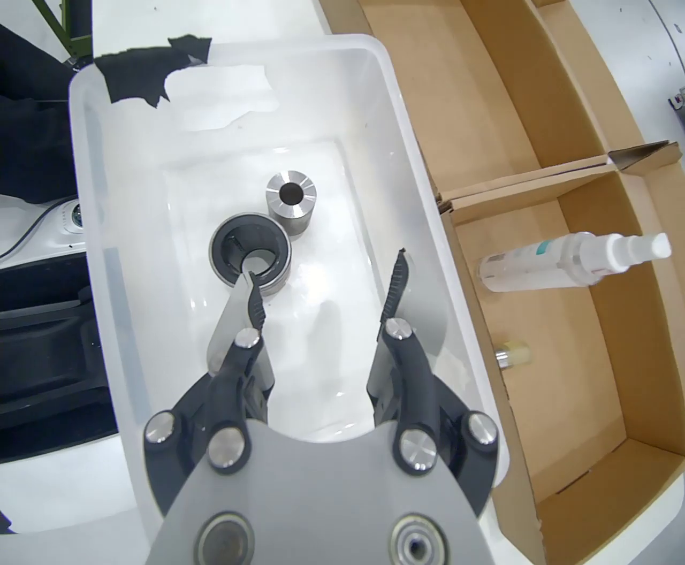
> Is the point at (488,443) nearer the camera than the point at (221,139), or is it the reverse?
point at (488,443)
> Determine the distance from the steel bushing at (291,203) to the point at (562,272). Report lengths in cm. Answer "absent" if you can't see it.
20.6
> Find the distance between the white spray bottle and the camera. Report lengths in cm. Answer "absent" if you can't see it.
17.0
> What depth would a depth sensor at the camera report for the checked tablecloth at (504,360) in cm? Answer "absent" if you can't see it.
absent
> Is there a small metal fitting in view? Reply YES or NO.
YES
